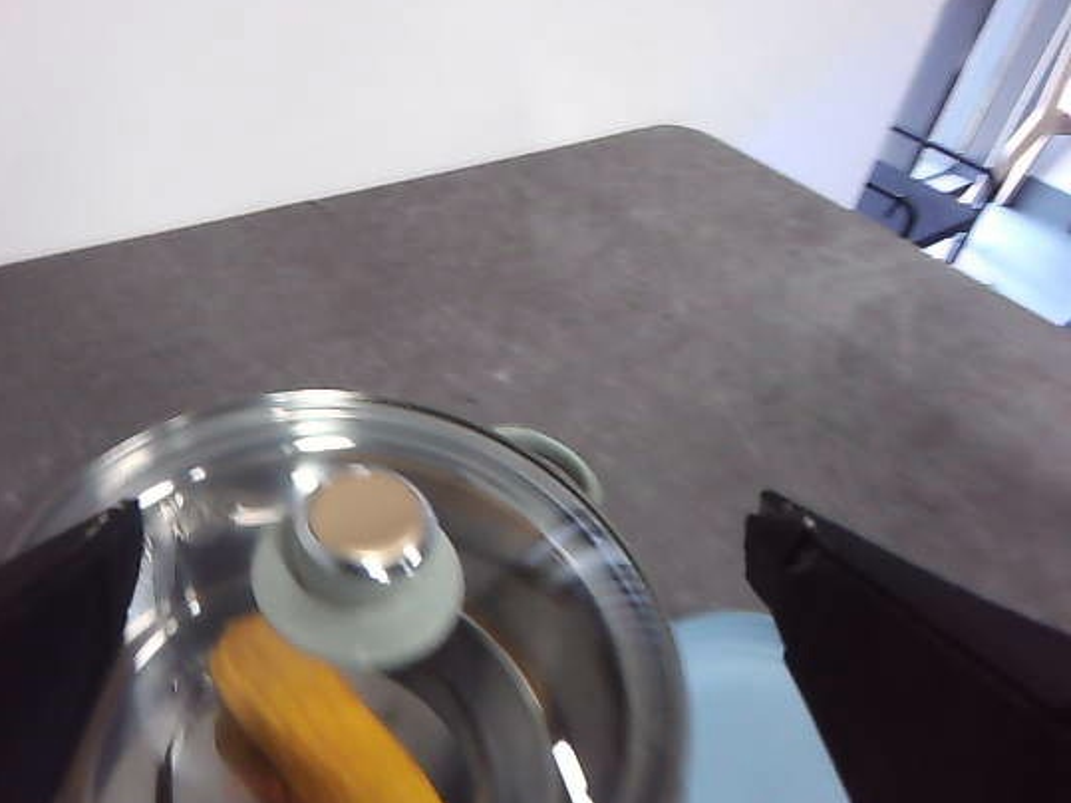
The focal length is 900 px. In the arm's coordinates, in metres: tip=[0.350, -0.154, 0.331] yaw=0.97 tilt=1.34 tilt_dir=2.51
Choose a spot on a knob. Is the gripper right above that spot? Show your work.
Knob: pixel (362, 561)
Where the gripper would land: below the picture
Gap right in the picture ≈ -0.012 m
Gap up in the picture ≈ 0.104 m
Picture right, in the arm's axes = (cos(yaw), sin(yaw)) = (cos(0.97), sin(0.97)) = (0.565, 0.825)
Picture up, in the arm's axes = (-sin(yaw), cos(yaw)) = (-0.825, 0.565)
Move = gap right · picture right + gap up · picture up = -0.012 · (0.565, 0.825) + 0.104 · (-0.825, 0.565) = (-0.093, 0.049) m
Goal = tip + move = (0.350, -0.154) + (-0.093, 0.049) = (0.257, -0.105) m
Length of the move = √((-0.093)² + 0.049²) = 0.105 m
Lined up (within 0.02 m)? 0.105 ≥ 0.02, so no
